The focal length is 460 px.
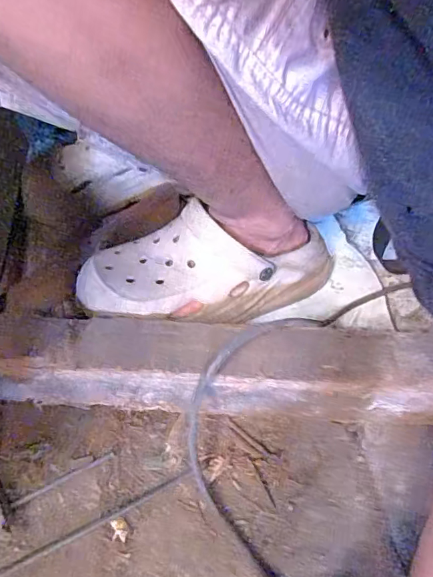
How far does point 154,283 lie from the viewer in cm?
46.1

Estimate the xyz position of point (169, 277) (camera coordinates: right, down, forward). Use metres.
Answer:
(-0.046, -0.007, 0.461)

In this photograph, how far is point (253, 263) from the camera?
47.5 cm

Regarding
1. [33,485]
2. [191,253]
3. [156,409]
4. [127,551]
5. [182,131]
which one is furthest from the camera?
[191,253]

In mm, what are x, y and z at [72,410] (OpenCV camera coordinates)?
(-136, 117, 423)

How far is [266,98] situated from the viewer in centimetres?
28.1

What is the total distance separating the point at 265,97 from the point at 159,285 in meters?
0.224

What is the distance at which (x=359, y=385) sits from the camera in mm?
365

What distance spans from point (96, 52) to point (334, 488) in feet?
1.077

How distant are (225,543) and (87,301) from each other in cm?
26.5

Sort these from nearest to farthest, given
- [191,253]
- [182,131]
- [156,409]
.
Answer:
1. [182,131]
2. [156,409]
3. [191,253]

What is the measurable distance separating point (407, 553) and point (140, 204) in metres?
0.541

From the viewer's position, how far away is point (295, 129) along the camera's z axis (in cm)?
30.3

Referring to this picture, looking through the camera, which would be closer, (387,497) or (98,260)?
(387,497)

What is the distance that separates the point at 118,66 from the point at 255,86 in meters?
0.077

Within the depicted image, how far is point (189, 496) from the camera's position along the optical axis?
34.8 centimetres

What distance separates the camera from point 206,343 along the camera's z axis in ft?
1.328

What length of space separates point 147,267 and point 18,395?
0.174 m

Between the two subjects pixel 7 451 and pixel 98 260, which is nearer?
pixel 7 451

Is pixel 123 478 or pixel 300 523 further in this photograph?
pixel 123 478

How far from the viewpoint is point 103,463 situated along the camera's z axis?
1.238 feet

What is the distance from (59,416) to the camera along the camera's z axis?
0.419m

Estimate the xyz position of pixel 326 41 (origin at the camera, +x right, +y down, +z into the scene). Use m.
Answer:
(0.064, -0.139, 0.292)
